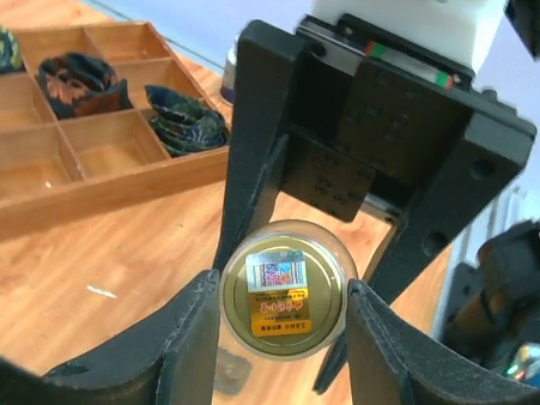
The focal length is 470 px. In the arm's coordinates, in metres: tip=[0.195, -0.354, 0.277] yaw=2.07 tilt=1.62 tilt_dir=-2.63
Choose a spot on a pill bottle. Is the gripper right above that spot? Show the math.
Pill bottle: pixel (286, 274)
Spot straight below the gripper: (285, 286)
Error right in the image ~ -0.002 m
Error up in the image ~ 0.000 m
Image right, in the arm's axes = (cos(yaw), sin(yaw)) = (cos(2.07), sin(2.07)) = (-0.479, 0.878)
Image up, in the arm's axes = (-sin(yaw), cos(yaw)) = (-0.878, -0.479)
Move = error right * image right + error up * image up = -0.002 * (-0.479, 0.878) + 0.000 * (-0.878, -0.479) = (0.001, -0.002) m
Target = tip + move = (0.195, -0.354) + (0.001, -0.002) = (0.196, -0.356) m
Length of the move = sqrt(0.001**2 + (-0.002)**2) = 0.002 m
Lined up (within 0.02 m)? 0.002 < 0.02, so yes
